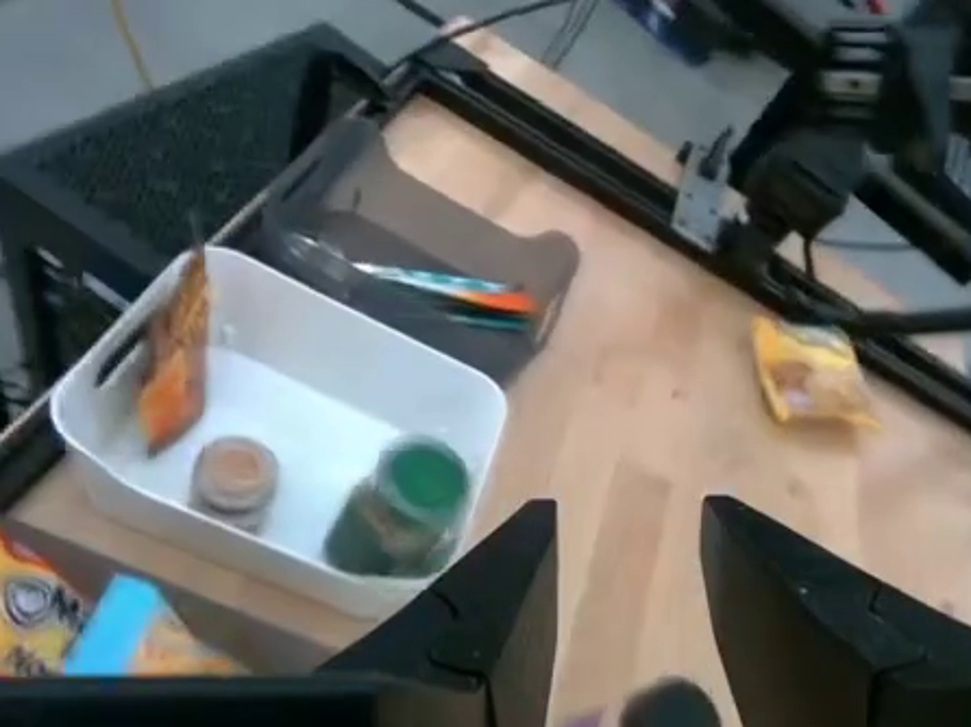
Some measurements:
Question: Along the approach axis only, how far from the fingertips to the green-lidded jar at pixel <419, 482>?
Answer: 19.6 cm

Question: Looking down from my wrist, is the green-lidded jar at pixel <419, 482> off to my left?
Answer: yes

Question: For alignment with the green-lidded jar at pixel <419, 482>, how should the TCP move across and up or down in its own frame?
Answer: 7.5 cm left / 9.3 cm down

